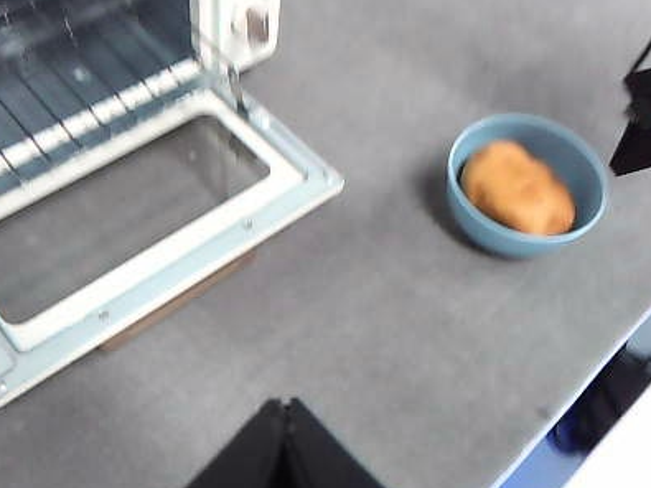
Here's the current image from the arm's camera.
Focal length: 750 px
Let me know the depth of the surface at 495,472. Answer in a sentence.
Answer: Measured from the camera, the surface at 495,472 is 49.8 centimetres away.
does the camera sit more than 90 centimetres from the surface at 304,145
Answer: nope
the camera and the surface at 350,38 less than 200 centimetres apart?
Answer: yep
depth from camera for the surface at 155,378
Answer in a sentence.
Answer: The camera is separated from the surface at 155,378 by 50.5 centimetres.
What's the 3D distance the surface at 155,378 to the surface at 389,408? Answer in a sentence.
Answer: As the crow flies, the surface at 155,378 to the surface at 389,408 is 16.2 centimetres.
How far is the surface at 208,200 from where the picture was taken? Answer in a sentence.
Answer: The distance between the lens and the surface at 208,200 is 59.6 centimetres.
